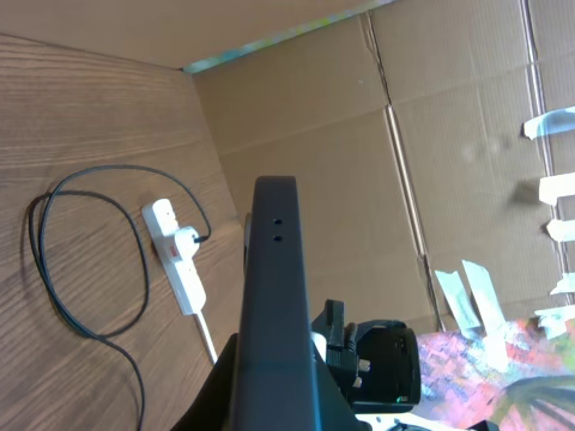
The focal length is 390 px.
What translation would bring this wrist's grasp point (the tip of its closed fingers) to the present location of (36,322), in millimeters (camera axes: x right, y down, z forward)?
(-266, 81, 311)

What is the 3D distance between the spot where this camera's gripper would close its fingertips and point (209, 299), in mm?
712

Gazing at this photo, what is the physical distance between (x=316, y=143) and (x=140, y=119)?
16.60 inches

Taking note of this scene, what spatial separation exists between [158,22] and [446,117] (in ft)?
2.09

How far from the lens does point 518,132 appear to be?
86.9 centimetres

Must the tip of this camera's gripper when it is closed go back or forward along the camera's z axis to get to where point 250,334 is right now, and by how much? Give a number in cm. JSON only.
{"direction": "back", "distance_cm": 1.8}

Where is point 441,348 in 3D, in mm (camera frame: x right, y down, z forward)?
(407, 353, 1035)

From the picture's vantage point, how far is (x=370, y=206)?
0.97 m

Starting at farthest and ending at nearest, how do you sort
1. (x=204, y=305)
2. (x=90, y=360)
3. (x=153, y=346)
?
(x=204, y=305)
(x=153, y=346)
(x=90, y=360)

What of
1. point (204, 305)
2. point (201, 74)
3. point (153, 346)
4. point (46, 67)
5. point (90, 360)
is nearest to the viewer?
point (90, 360)

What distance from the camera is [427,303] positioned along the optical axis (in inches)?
39.61

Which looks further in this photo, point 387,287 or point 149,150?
point 387,287

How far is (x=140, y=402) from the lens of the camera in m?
0.53

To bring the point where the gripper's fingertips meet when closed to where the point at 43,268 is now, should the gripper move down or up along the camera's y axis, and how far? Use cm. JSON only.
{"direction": "down", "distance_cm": 2.6}

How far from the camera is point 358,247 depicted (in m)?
1.00

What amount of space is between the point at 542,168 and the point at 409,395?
0.81 m

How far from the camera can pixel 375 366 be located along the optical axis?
0.924 ft

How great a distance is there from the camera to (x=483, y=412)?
1067 millimetres

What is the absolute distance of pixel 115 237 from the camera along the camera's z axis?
0.56 metres

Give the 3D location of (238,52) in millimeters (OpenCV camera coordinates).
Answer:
(-115, -386, 914)

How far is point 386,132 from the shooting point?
91.7cm

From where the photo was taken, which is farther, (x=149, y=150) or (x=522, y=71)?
(x=522, y=71)

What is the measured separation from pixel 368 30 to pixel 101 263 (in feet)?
2.41

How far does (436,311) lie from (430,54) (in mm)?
624

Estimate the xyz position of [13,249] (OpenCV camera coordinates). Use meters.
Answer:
(-0.291, 0.036, 0.402)

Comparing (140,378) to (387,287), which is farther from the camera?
(387,287)

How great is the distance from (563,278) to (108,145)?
3.373 ft
